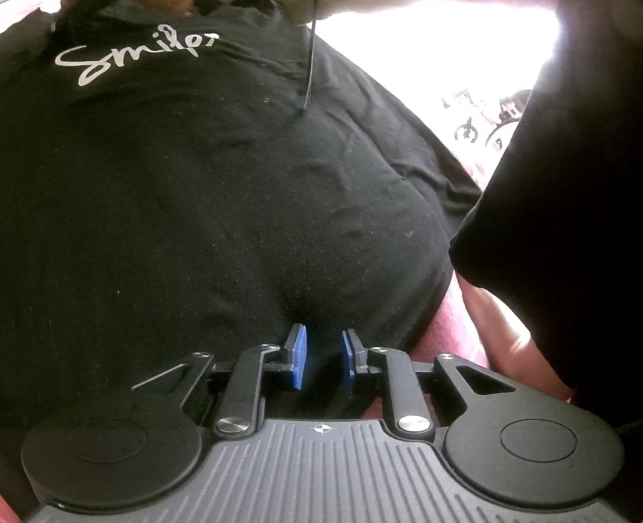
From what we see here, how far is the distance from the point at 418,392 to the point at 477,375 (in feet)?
0.07

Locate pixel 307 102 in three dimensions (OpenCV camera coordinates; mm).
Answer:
(-14, -153, 268)

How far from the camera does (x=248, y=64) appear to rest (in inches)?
10.52

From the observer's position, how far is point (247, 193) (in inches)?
7.60

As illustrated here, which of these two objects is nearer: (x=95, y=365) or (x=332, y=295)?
(x=95, y=365)

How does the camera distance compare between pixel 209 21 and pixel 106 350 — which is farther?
pixel 209 21

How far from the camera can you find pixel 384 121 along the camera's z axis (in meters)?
0.31

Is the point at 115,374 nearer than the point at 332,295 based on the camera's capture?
Yes

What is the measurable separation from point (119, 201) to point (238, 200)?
0.249 ft

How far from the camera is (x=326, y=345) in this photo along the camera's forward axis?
0.17 m

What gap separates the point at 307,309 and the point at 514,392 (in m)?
0.12

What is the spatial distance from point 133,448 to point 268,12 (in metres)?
0.51

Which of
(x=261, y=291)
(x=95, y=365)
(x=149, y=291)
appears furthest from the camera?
(x=261, y=291)

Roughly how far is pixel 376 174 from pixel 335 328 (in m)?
0.14

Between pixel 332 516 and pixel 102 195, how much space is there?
0.626 feet

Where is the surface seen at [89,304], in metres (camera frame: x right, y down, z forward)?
(-0.116, 0.021, 0.121)

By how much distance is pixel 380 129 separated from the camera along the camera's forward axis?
0.973 feet

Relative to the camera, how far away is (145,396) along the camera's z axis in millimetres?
65

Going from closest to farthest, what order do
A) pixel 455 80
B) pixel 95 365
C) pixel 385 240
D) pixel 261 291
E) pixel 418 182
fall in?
pixel 95 365
pixel 261 291
pixel 385 240
pixel 418 182
pixel 455 80

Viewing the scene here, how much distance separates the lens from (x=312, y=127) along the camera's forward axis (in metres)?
0.25

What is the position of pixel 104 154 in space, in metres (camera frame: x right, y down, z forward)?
(-0.145, -0.071, 0.159)

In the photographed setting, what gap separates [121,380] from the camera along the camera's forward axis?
11.4cm

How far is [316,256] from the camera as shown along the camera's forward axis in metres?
0.19
